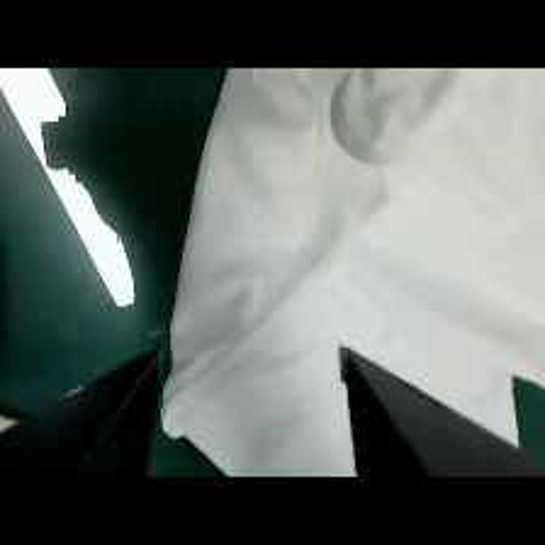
Input: Can you tell me whether the surface at (30,210) or the surface at (222,461) is closer to the camera? Answer in JSON.
Output: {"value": "surface at (30,210)"}
Input: Estimate the camera's range to the surface at (66,307). (Unit: cm) Answer in JSON.
Output: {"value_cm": 30.5}
Input: If I'm looking through this camera, how far away is the surface at (285,232) in cm? Answer in JSON.
Output: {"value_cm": 30.2}
Input: I'd like the distance from the camera to the surface at (429,178). (Unit: cm) Answer in JSON.
Output: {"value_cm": 30.7}
